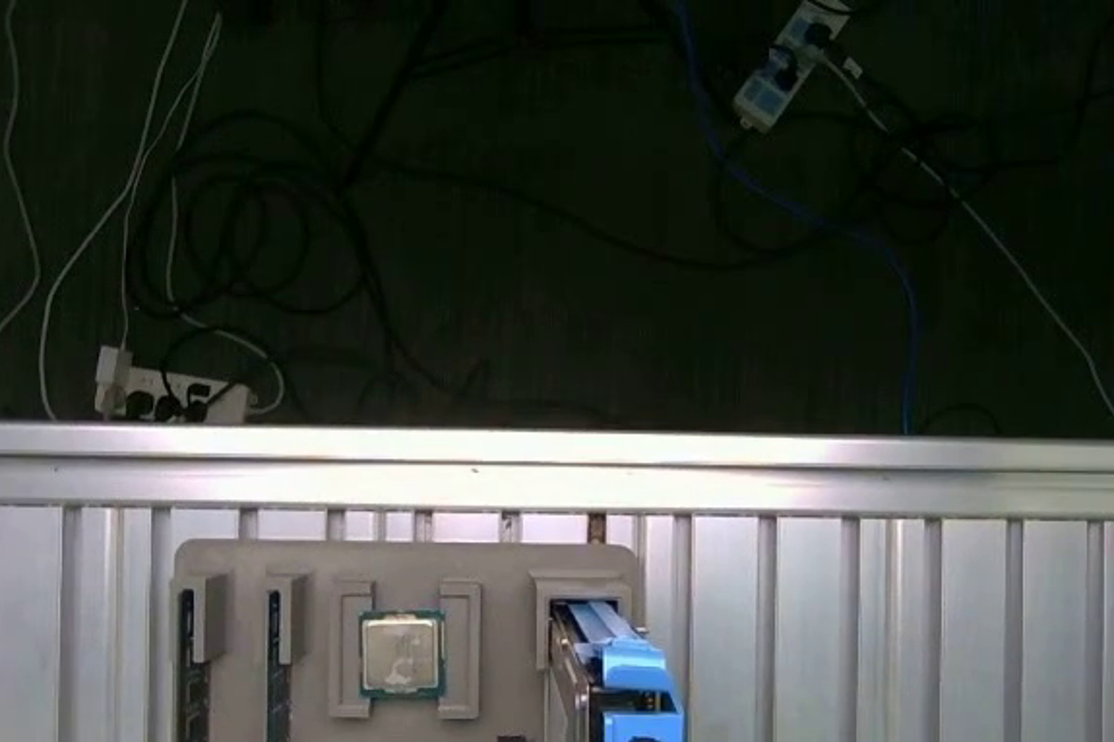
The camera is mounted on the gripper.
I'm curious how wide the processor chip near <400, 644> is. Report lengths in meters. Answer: 0.04 m
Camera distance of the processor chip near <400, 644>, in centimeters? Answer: 33 cm
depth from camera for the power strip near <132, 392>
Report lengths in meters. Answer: 1.15 m
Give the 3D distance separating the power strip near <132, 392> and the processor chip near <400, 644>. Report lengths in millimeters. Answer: 1012 mm
